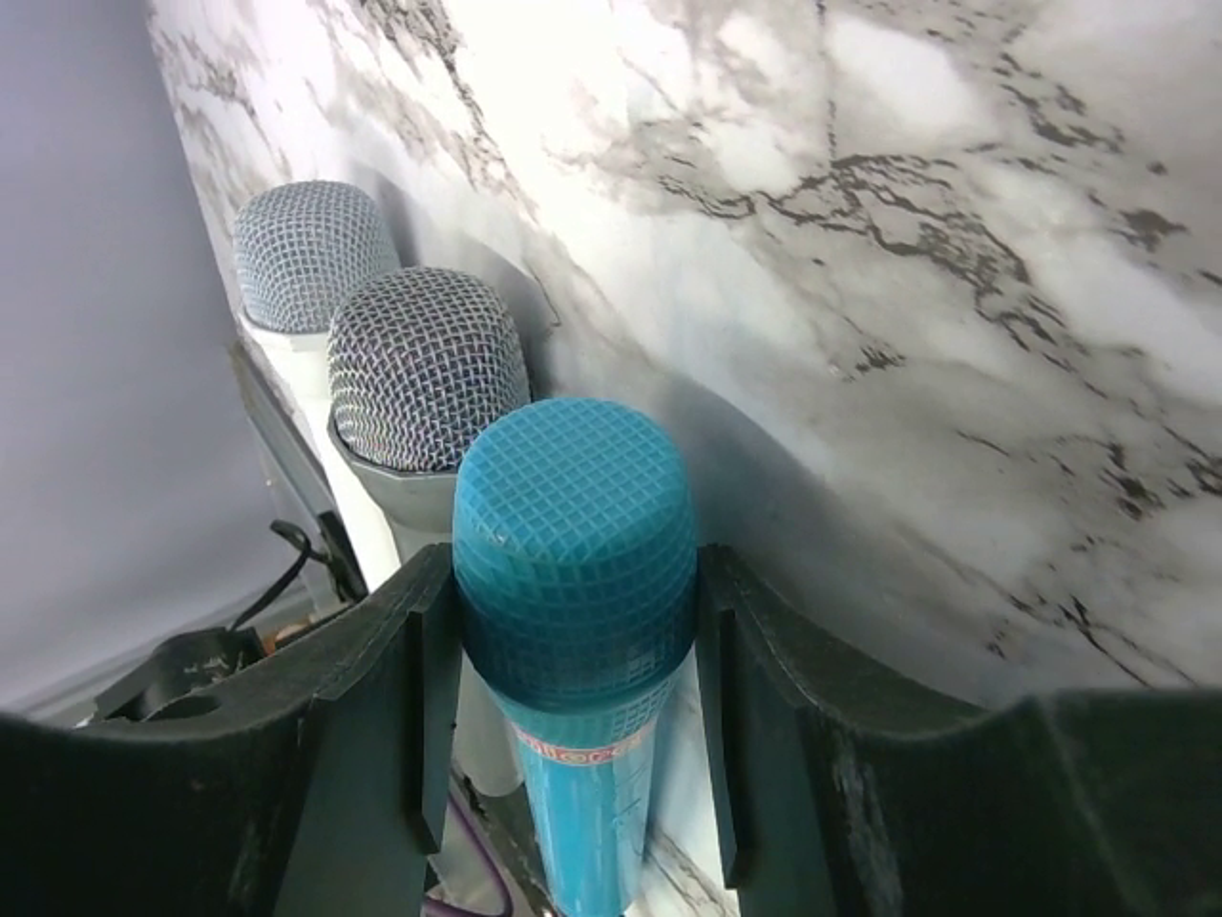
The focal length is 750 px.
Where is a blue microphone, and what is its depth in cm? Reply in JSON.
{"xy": [575, 520], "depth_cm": 11.2}
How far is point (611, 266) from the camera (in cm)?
14.5
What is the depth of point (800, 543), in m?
0.13
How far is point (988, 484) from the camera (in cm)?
9.6
